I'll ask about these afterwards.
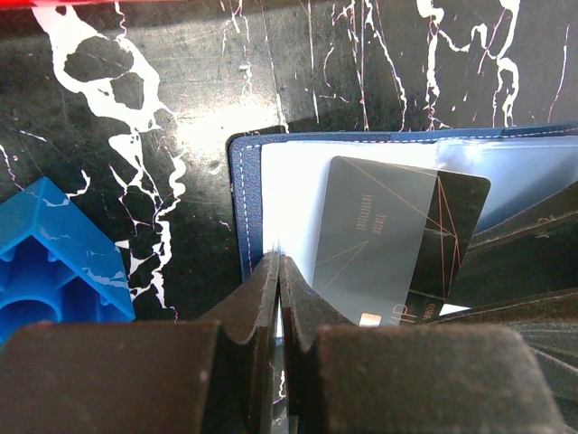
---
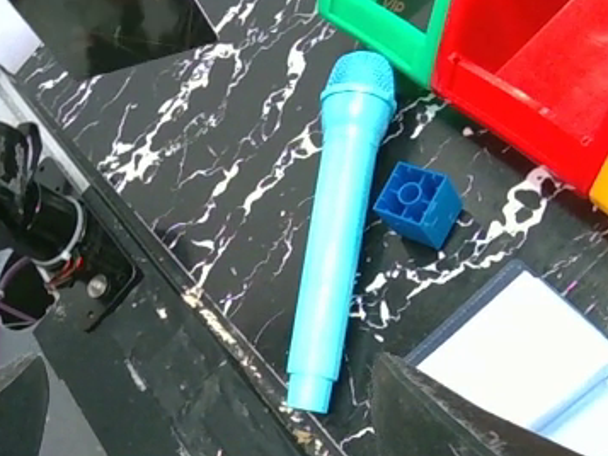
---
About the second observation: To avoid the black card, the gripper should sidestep right.
